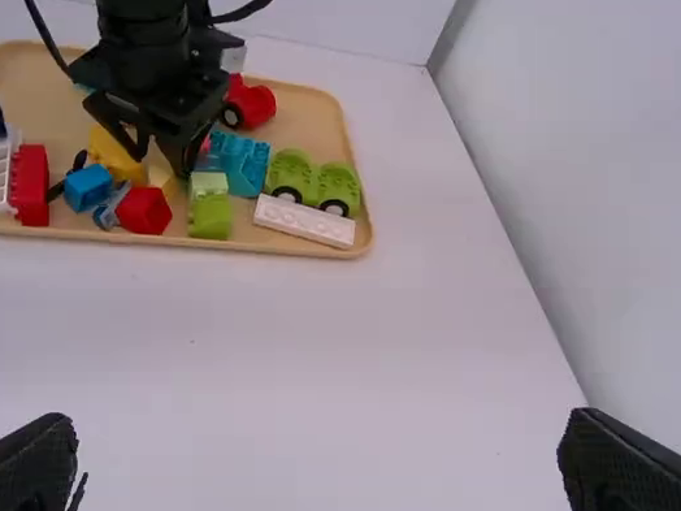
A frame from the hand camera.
pixel (462,347) camera distance (cm): 46.3
line length pixel (525,349) to pixel (148,359) (cm): 33.6
3D distance between pixel (462,347) and pixel (611,258) (cm): 16.8
closer to camera (pixel (65,394) vs pixel (611,258)): pixel (65,394)
pixel (465,494) range from camera (cm): 37.5
distance camera to pixel (432,174) (cm): 61.7
distance from camera to pixel (148,359) (cm): 36.3
pixel (525,349) z-depth (cm): 48.6
